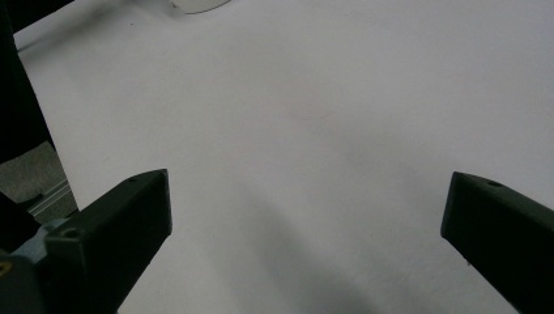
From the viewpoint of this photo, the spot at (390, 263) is 4.9 inches away.
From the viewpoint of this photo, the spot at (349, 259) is 5.1 inches away.
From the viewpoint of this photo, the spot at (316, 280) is 5.1 inches away.
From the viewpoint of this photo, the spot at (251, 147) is 7.3 inches away.
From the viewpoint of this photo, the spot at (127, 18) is 14.3 inches away.
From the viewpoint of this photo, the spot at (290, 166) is 6.6 inches away.
